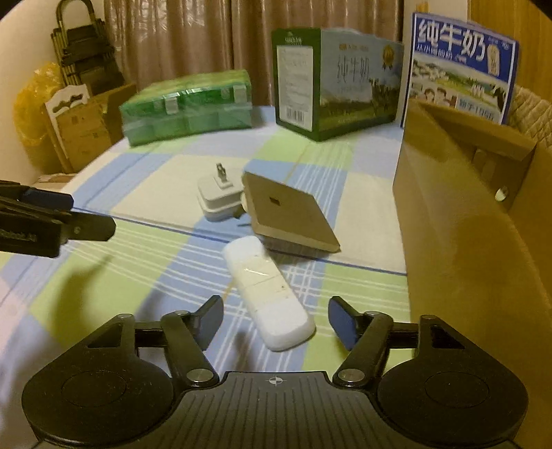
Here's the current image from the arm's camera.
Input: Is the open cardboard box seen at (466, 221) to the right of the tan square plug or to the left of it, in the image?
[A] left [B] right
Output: [B] right
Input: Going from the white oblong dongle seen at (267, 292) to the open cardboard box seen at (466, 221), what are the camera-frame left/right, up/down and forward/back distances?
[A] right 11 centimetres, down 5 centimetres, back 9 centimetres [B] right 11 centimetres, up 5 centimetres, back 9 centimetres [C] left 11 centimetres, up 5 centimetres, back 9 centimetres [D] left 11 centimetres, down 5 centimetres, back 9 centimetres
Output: [B] right 11 centimetres, up 5 centimetres, back 9 centimetres
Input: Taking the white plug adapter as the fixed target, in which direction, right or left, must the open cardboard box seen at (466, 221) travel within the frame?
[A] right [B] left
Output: [B] left
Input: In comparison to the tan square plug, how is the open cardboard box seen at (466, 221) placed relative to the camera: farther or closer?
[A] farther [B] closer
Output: [B] closer
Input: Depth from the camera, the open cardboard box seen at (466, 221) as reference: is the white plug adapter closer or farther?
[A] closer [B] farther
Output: [B] farther
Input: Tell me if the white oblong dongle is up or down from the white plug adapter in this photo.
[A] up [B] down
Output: [B] down
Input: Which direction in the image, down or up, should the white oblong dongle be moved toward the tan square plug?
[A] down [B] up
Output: [B] up
